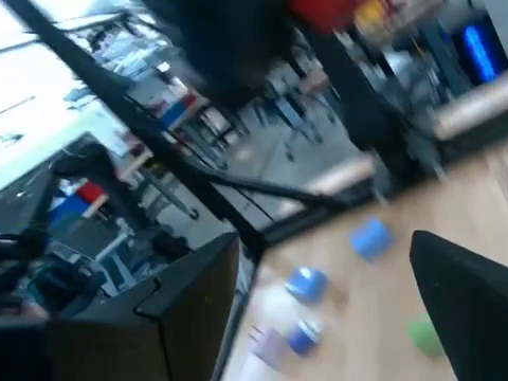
(1) Is the blue plug block located at x=373, y=237 left or right of the gripper, and by how much?
Solution: For the blue plug block located at x=373, y=237: 10.2 centimeters to the right.
(2) quick one: wrist camera frame, up or down for the fingers to point at the green charger block located at x=421, y=332
Solution: Go down.
(3) The green charger block located at x=421, y=332 left of the gripper?
Solution: No.
(4) Would the gripper still be short of the blue plug block located at x=373, y=237 after advancing 30 centimeters in the direction it points?
Solution: Yes.
(5) What distance along the pointing axis separates the jaws from the green charger block located at x=421, y=332?
Solution: 18.3 centimeters in the pointing direction.
